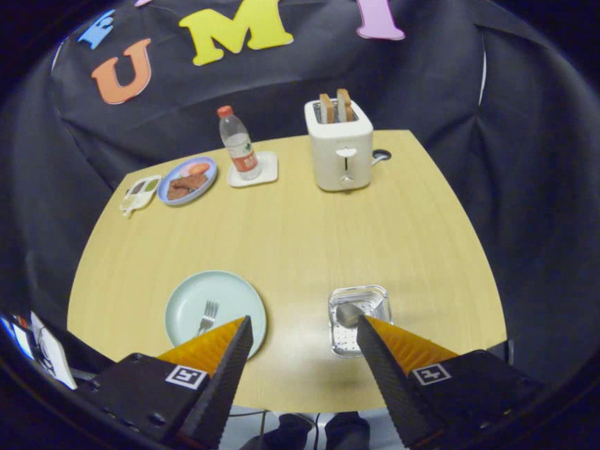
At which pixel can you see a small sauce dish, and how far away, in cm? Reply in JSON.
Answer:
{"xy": [140, 194], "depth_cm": 59.4}

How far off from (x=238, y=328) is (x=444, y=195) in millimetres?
515

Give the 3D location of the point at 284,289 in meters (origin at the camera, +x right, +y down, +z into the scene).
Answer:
(-0.027, 0.127, 0.369)

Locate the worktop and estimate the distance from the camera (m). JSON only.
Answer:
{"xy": [299, 240], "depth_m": 0.429}

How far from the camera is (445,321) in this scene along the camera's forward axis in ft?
0.914

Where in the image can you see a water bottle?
(238, 144)

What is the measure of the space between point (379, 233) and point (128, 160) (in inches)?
42.14

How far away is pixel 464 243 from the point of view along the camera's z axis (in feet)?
1.178

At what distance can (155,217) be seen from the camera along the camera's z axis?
20.91 inches

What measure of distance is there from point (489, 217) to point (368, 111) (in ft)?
2.144

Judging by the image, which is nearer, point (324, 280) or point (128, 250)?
point (324, 280)

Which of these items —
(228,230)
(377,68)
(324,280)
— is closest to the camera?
(324,280)

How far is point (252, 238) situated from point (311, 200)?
15.8cm

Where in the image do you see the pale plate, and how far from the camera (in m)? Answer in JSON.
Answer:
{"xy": [188, 299], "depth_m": 0.362}

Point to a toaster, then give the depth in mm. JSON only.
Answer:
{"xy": [340, 151], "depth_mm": 386}

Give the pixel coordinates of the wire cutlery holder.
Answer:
[346,341]

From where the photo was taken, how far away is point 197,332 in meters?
0.322

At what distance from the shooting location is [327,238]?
1.389ft

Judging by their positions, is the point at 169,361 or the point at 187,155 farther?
the point at 187,155

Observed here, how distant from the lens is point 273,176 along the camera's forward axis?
0.552 meters

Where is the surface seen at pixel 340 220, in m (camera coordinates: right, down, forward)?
(0.081, -0.011, 0.445)

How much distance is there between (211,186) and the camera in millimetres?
574

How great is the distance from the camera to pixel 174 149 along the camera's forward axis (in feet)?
2.538
